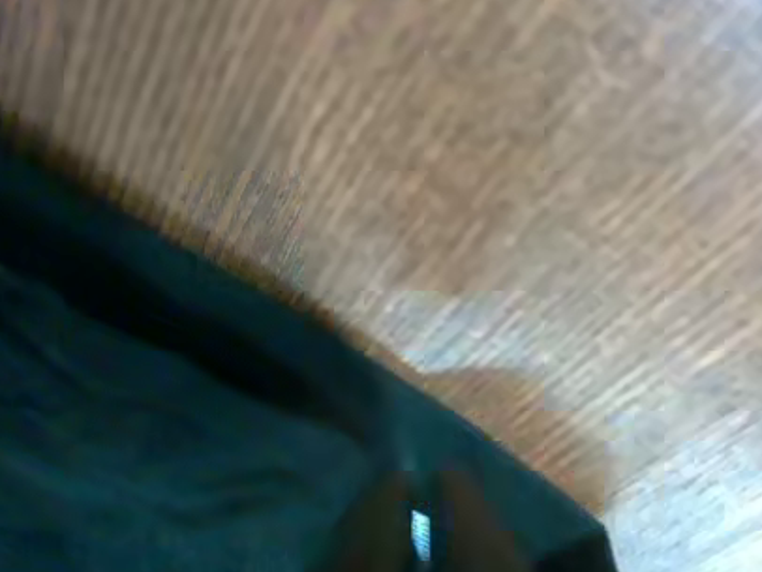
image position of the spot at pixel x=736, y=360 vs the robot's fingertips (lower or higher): higher
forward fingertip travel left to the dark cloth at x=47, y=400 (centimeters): 3
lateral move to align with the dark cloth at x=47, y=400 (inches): left: 3
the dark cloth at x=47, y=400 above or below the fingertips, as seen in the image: above
